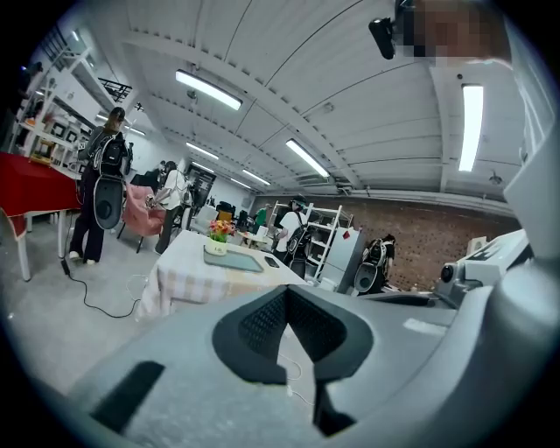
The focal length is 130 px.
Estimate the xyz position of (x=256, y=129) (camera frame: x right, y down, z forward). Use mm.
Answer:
(-624, -2102, 2656)

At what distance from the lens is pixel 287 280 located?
2.449 feet

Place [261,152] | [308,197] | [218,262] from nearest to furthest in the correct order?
1. [218,262]
2. [261,152]
3. [308,197]

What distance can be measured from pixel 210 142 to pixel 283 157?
8.942 feet

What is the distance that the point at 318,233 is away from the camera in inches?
151.28

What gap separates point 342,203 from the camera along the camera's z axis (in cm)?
364.0

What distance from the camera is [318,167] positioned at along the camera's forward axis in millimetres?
2607

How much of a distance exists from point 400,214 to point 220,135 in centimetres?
508.6

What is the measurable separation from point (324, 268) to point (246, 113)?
3697mm

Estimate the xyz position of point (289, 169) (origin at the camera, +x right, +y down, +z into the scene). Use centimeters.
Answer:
(17.3, -169.1, 413.8)

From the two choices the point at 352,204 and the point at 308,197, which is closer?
the point at 352,204

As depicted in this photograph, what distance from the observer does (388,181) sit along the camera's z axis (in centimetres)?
255.4

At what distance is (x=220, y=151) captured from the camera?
14.517 feet

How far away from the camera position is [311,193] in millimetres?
4788

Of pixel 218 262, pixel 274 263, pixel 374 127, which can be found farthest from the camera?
pixel 374 127

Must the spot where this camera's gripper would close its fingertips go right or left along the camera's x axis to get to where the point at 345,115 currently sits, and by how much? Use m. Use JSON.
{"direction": "right", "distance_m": 0.905}

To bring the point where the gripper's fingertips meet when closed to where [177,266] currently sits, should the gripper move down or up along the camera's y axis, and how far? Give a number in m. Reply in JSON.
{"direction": "down", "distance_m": 0.123}

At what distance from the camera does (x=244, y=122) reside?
2.470 meters

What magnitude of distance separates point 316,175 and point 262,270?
11.661ft

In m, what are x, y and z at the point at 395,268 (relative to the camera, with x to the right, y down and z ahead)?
(2.261, 0.958, 2.106)

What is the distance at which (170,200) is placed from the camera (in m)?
1.475

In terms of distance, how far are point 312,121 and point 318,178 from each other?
1759 millimetres

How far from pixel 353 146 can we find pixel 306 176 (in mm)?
1993

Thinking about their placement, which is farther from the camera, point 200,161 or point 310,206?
point 200,161

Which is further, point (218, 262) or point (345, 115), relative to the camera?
point (345, 115)

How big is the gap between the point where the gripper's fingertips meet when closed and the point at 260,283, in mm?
547

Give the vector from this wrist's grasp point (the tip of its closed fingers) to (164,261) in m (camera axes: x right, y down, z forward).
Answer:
(-0.471, 0.104, 0.289)
